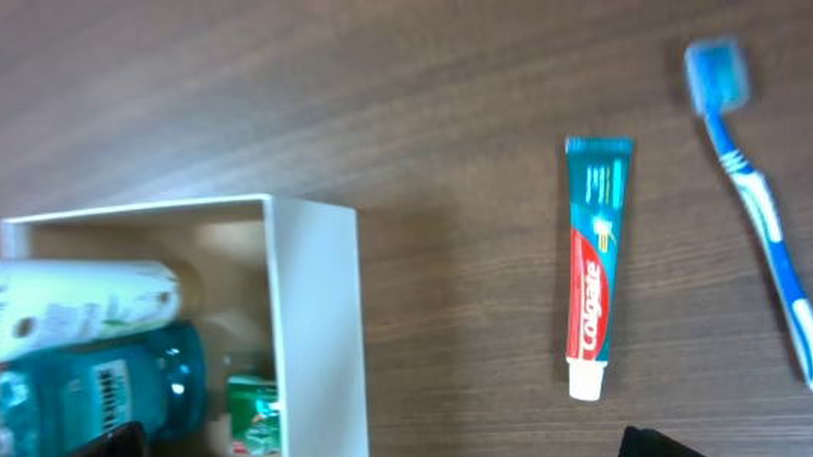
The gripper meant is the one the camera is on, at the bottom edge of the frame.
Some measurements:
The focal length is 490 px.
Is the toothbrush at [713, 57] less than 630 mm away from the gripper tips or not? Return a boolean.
True
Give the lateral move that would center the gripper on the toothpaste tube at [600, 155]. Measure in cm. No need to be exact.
Right: 11 cm
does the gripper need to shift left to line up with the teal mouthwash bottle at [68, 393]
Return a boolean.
True
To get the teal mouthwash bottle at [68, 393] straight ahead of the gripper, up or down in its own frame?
Down
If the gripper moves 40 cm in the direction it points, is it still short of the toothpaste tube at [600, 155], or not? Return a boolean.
False
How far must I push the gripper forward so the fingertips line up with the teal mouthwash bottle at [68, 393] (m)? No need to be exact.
0.13 m
